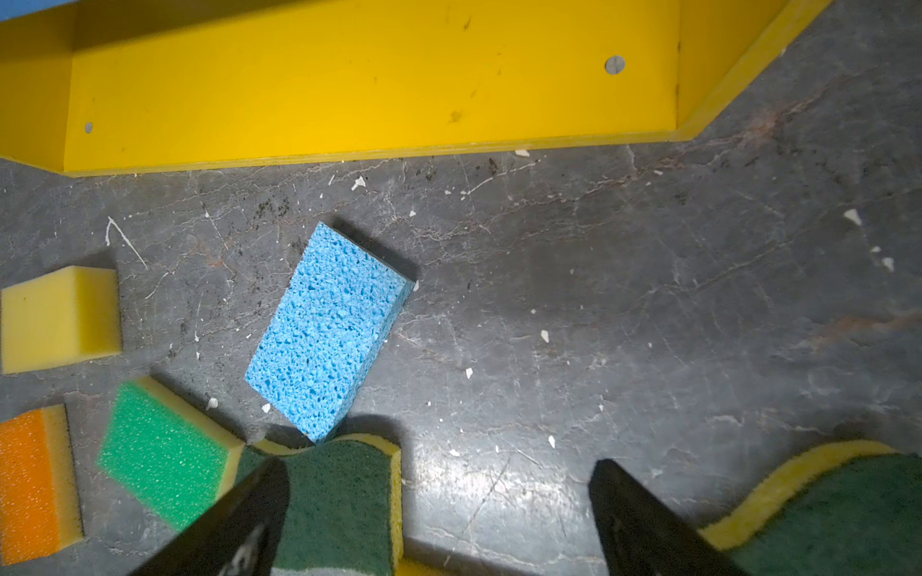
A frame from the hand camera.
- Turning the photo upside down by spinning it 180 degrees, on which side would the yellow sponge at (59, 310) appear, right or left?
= right
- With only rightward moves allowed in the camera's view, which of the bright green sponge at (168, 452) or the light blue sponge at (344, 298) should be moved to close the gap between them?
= the bright green sponge
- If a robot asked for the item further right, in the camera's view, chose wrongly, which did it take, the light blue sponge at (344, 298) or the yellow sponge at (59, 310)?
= the yellow sponge
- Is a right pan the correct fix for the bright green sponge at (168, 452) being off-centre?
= no
